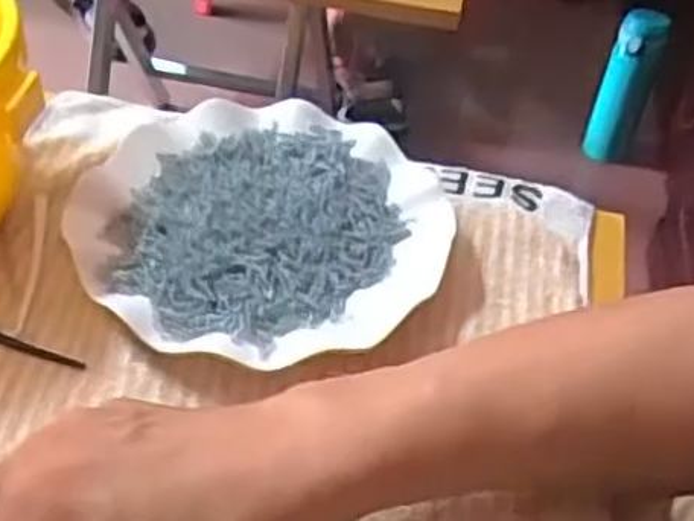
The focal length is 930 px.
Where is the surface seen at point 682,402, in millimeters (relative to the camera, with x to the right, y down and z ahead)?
(117, 50, 331)

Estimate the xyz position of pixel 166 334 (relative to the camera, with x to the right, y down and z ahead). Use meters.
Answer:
(-0.079, 0.032, 0.409)

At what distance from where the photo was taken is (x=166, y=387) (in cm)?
41.3

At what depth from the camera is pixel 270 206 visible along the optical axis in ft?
1.557

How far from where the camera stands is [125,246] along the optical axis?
17.82 inches

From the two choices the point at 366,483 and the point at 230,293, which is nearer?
the point at 366,483

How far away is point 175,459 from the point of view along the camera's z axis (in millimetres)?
301

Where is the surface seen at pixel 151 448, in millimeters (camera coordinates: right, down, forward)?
(-64, 62, 305)

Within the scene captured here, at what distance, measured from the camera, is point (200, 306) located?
42.1 centimetres

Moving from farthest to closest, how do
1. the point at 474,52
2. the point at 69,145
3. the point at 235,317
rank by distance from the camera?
the point at 474,52, the point at 69,145, the point at 235,317

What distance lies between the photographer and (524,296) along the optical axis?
466 millimetres

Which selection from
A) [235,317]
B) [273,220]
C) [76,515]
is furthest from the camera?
[273,220]

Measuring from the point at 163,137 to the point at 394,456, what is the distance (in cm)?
25.7

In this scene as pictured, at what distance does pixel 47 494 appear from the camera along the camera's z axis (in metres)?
0.286

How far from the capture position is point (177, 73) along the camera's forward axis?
1320mm

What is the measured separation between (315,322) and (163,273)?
0.246ft

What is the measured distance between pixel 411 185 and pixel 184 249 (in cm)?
12.7

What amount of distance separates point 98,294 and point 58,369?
0.124 ft

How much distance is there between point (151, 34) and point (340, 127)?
2.810ft

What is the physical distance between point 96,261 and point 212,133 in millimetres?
111

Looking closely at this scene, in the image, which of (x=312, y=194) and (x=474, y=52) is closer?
(x=312, y=194)

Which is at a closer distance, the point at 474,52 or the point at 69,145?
the point at 69,145

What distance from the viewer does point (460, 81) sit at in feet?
5.008
